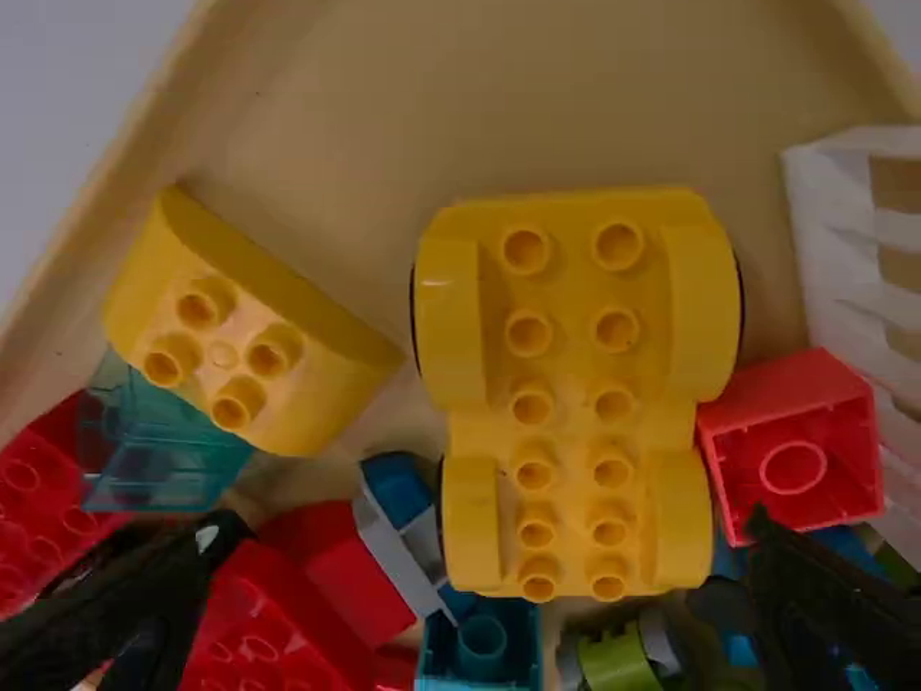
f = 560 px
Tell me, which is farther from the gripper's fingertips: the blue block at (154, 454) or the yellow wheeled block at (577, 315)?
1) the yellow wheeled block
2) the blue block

2

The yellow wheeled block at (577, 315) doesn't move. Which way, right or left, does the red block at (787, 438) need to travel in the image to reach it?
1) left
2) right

1

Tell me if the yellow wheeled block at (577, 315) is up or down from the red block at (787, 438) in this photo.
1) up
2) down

1

